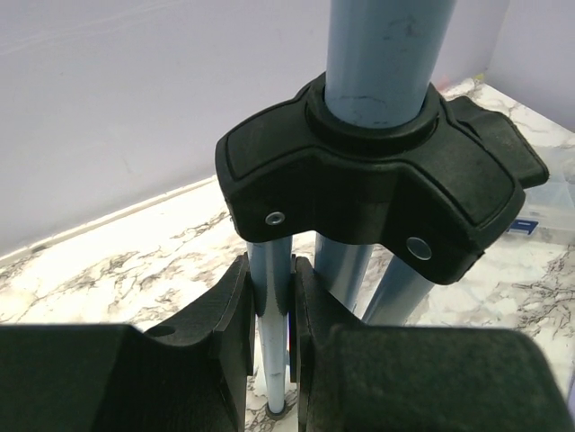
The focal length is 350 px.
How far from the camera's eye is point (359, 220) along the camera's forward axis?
0.302ft

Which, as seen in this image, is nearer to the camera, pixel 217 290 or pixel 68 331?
pixel 68 331

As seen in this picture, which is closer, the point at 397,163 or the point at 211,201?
the point at 397,163

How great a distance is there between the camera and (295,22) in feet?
1.48

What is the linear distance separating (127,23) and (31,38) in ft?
0.29

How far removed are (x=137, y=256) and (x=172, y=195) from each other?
0.366 feet

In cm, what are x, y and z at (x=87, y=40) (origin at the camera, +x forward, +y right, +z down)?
(36.3, -21.1, -18.8)

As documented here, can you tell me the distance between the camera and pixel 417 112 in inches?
3.15

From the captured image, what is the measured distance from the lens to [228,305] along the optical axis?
0.299ft

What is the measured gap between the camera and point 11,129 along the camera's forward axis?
38.5 centimetres

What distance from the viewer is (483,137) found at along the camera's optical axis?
8.9 centimetres

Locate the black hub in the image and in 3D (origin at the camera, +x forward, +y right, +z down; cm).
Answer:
(376, 197), at (8.5, 2.1, -0.6)

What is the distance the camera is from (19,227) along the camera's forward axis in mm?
465

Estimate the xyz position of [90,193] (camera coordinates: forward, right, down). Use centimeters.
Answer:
(47.9, -27.5, -3.7)

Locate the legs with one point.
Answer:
(344, 275)

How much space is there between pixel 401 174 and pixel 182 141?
1.508ft

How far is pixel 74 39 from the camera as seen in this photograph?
35.7 cm

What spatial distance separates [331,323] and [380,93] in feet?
0.17

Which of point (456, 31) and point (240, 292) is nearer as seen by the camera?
point (240, 292)
